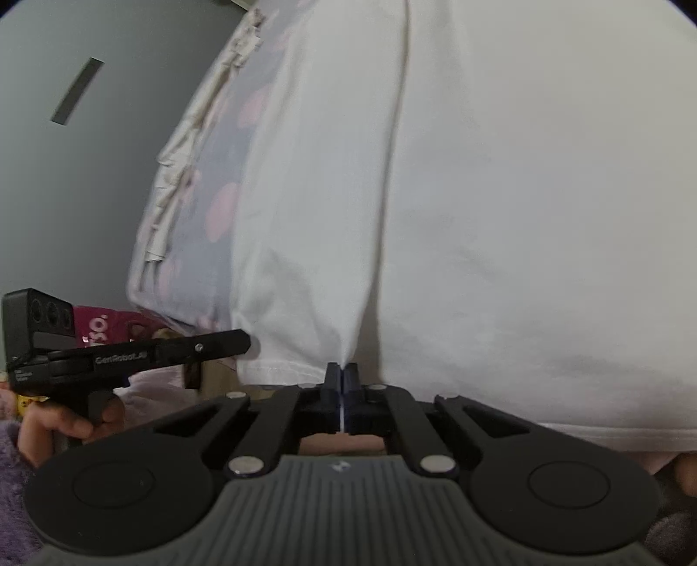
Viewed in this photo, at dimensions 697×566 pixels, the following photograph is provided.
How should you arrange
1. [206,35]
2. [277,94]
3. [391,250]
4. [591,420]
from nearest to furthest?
[591,420] < [391,250] < [277,94] < [206,35]

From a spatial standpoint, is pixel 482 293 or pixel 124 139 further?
pixel 124 139

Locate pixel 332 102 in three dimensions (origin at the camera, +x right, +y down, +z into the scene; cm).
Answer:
(-1.1, -14.4, 21.5)

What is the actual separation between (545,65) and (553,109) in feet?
0.119

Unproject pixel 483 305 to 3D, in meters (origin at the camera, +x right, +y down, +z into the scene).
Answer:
(0.060, 0.004, 0.134)

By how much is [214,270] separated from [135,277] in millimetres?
425

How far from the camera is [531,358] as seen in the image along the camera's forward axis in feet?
0.383

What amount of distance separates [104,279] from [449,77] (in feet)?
5.451

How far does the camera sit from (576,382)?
10.2 centimetres

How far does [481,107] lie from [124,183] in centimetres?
168.9

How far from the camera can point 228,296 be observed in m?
0.279

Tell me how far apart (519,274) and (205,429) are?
12.7cm

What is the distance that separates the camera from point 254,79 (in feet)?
1.323

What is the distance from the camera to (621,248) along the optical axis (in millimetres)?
94

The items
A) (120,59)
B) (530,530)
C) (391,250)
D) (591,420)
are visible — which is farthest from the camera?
(120,59)

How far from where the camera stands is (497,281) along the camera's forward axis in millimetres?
131

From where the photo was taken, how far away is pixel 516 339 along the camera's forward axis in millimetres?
122

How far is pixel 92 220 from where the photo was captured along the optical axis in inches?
47.16

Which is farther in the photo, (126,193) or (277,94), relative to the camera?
(126,193)

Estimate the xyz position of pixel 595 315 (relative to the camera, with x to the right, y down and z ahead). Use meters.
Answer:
(0.096, 0.008, 0.099)

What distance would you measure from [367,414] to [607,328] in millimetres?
96

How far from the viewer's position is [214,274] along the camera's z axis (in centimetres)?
31.2

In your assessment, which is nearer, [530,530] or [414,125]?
[530,530]
